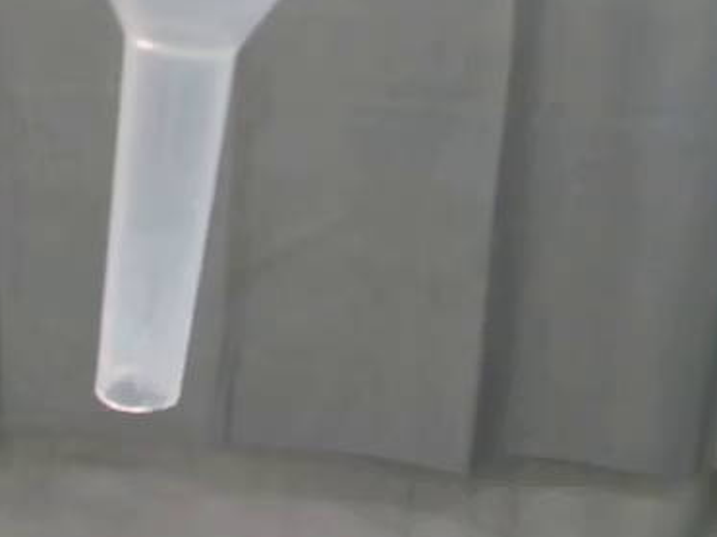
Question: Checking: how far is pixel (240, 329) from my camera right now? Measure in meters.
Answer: about 0.853 m

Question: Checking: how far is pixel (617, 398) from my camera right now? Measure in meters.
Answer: about 0.847 m

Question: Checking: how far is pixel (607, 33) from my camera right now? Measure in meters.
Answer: about 0.778 m

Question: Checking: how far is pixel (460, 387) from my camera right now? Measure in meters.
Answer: about 0.849 m

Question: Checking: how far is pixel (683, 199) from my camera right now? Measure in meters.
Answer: about 0.792 m

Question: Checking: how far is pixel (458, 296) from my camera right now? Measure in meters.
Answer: about 0.828 m

